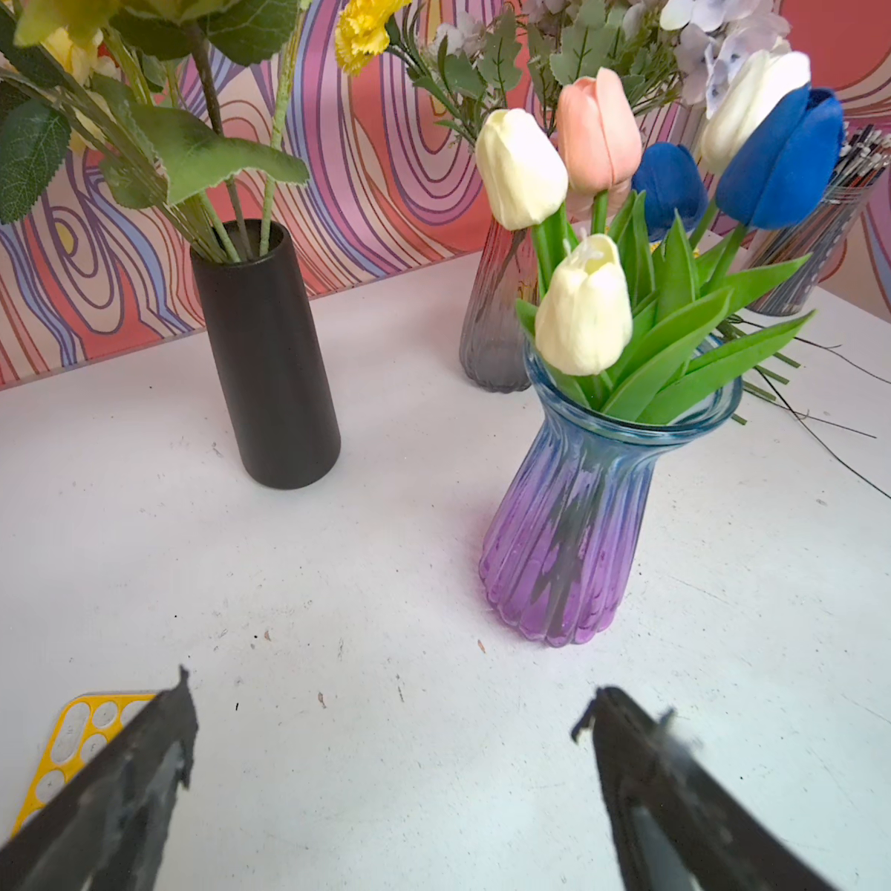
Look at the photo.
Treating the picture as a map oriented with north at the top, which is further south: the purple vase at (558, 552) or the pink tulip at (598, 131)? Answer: The purple vase
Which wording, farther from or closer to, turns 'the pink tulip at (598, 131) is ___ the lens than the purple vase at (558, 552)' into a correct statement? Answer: Closer to
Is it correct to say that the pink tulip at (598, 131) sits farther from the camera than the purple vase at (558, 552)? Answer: No
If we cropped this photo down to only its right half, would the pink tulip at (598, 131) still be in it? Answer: Yes
